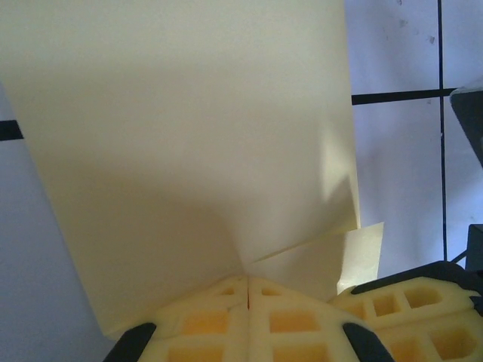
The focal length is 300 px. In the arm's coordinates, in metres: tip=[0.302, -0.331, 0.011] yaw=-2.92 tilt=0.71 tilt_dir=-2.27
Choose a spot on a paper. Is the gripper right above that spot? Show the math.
Paper: at (186, 124)
Going straight down, the gripper lands at: (241, 289)
Offset right in the picture ≈ -0.018 m
Offset up in the picture ≈ 0.051 m
Picture right, in the arm's axes = (cos(yaw), sin(yaw)) = (cos(-2.92), sin(-2.92)) = (-0.976, -0.220)
Picture up, in the arm's axes = (-sin(yaw), cos(yaw)) = (0.220, -0.976)
Move = offset right × picture right + offset up × picture up = -0.018 × (-0.976, -0.220) + 0.051 × (0.220, -0.976) = (0.029, -0.046) m
New position = tip + move = (0.302, -0.331) + (0.029, -0.046) = (0.331, -0.377) m
Distance to move = √(0.029² + (-0.046)²) = 0.054 m
Lined up (within 0.02 m)? 0.054 ≥ 0.02, so no
